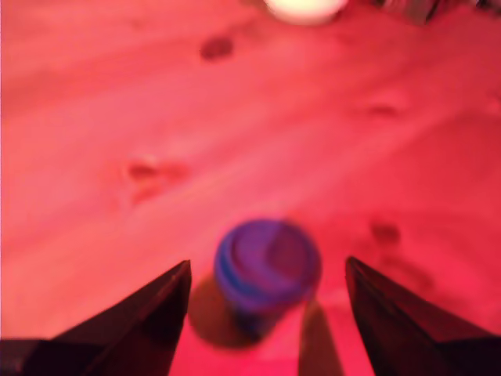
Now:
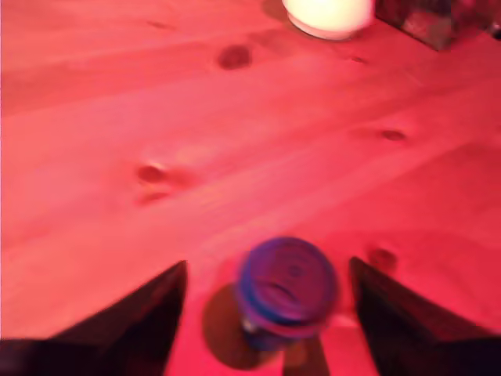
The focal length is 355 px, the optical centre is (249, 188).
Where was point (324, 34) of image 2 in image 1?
[304, 20]
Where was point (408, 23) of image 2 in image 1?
[388, 2]
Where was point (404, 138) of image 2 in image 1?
[394, 113]
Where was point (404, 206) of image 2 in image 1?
[401, 180]
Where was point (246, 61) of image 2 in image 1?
[229, 51]
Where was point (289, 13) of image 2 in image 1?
[267, 4]
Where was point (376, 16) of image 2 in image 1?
out of view
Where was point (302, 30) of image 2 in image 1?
[282, 19]
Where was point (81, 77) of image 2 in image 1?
[62, 82]
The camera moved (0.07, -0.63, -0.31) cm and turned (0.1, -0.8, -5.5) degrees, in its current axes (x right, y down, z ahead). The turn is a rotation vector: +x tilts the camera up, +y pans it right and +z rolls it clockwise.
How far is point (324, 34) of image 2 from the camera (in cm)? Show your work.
Match in image 1: (304, 20)
Lens distortion: small
Without the rotation = (304, 20) rotated by (-0.1, 0.8, 5.5) degrees = (325, 27)
Parallax in y = 27 - 34 = -7 px, too small to triangulate
Depth by eye ≈ 32.0 cm
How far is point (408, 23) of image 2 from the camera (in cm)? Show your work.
Match in image 1: (388, 2)
Lens distortion: small
Without the rotation = (388, 2) rotated by (-0.1, 0.8, 5.5) degrees = (411, 16)
Parallax in y = 16 - 23 = -7 px, too small to triangulate
Depth by eye ≈ 35.8 cm
